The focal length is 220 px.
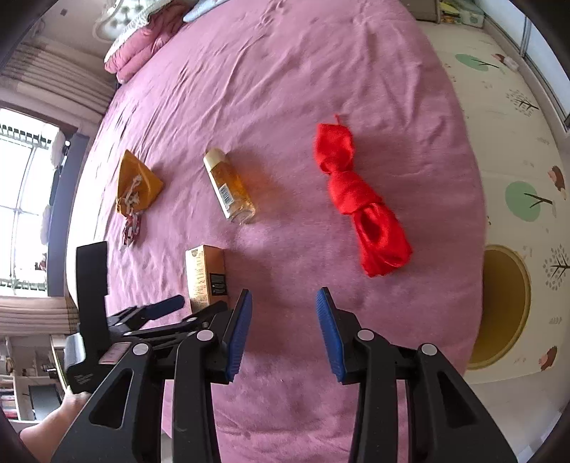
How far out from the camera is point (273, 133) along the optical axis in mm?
270

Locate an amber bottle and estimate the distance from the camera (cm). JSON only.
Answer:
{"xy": [230, 185], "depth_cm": 25.8}

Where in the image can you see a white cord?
[131, 198]

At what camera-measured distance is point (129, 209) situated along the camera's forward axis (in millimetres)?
386

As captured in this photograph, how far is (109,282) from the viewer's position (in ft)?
1.532

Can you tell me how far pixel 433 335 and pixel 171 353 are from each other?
21.8 centimetres

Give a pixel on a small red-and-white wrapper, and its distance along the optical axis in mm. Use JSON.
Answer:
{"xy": [132, 228], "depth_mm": 388}

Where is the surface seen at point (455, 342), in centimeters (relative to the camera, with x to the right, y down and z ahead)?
(17.5, 10.5, 15.2)

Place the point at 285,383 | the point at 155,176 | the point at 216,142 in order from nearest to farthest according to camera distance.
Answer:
the point at 285,383 → the point at 216,142 → the point at 155,176

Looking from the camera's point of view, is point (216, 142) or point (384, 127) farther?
point (216, 142)

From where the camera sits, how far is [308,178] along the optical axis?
23.9 cm

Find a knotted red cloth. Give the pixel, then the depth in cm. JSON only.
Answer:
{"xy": [360, 203], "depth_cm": 17.7}

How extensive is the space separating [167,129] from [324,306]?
0.518 m

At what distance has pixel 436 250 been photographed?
0.574 ft

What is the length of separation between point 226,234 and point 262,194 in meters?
0.071

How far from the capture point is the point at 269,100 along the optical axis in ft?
0.933

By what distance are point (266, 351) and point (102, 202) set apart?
30.82 inches

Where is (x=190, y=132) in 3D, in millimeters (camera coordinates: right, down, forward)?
(-182, -207, 362)

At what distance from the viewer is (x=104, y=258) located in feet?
0.391

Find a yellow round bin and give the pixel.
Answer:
(502, 306)

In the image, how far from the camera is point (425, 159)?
18.6 centimetres

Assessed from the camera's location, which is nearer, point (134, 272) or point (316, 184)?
point (316, 184)
